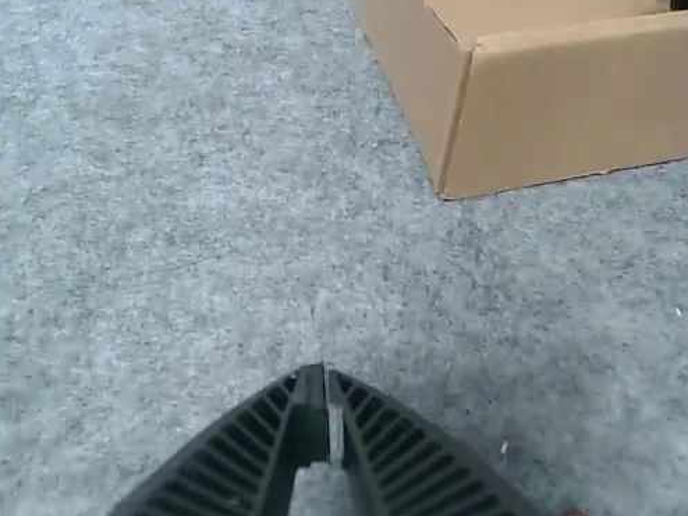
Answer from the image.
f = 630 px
How much distance separates the camera from the spot at (463, 459)? In cm, please.
Approximately 9.4 cm
How much distance separates the camera from the spot at (364, 238)? In cm, please.
Approximately 22.3 cm
How much distance separates the camera from the spot at (550, 166)? In cm, please.
Approximately 23.0 cm
How much distance separates the camera from the spot at (318, 505)? In cm, please.
Approximately 17.2 cm
How much distance separates the camera from the spot at (71, 227)? In cm, please.
Approximately 22.2 cm
How much distance separates the camera from the spot at (177, 50)? In cm, please.
Approximately 27.6 cm
Give me the depth of the spot at (648, 395). In cm, please.
Approximately 19.2 cm
How far is it from the spot at (318, 505) over to the spot at (550, 166)? In cm, please.
Approximately 14.4 cm
